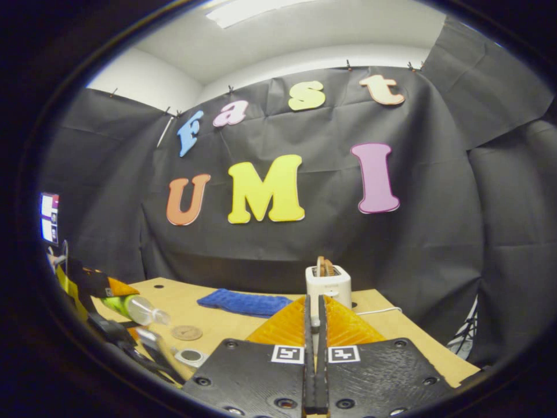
The estimated depth of the spot at pixel column 380, row 298 from the camera is 48.9 cm.
The spot at pixel column 353, row 74 has a depth from the camera of 75.6 cm.
The distance separating the spot at pixel column 353, row 74 and the spot at pixel column 342, row 259 is roughly 112.7 cm.
The range from the camera to the spot at pixel column 355, row 162 is 62.5 cm.
